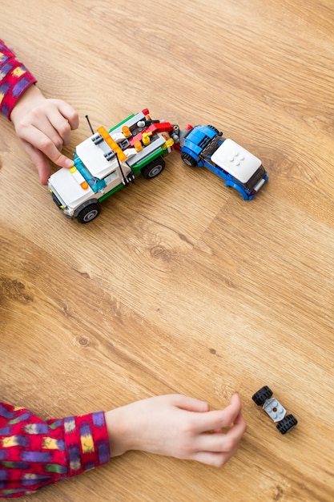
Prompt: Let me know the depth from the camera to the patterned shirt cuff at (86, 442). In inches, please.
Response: 25.8 in

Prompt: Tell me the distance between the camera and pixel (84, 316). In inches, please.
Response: 28.6 in

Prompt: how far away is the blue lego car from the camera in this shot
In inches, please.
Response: 28.4 in

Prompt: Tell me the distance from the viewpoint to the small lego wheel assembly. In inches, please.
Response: 27.0 in

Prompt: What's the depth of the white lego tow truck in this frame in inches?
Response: 27.9 in

